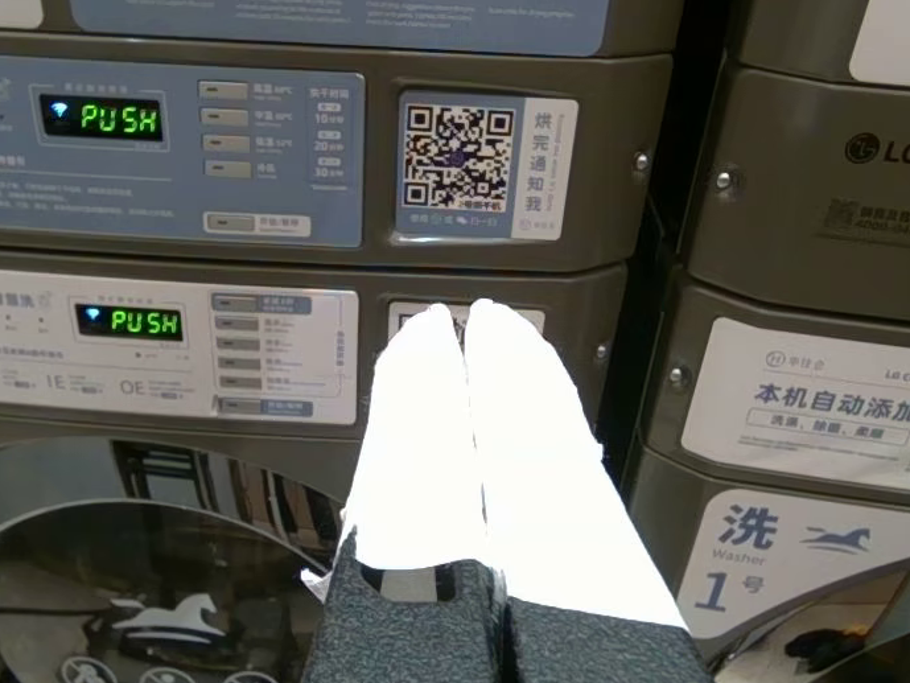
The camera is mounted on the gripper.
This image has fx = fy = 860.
Q1. How far is the QR sticker at 460,138 from where the picture was taken? No need to be exact.
A1. About 19 inches.

Q2. Across, is the QR sticker at 460,138 bigger than 1 inch? Yes or no?
A2. Yes.

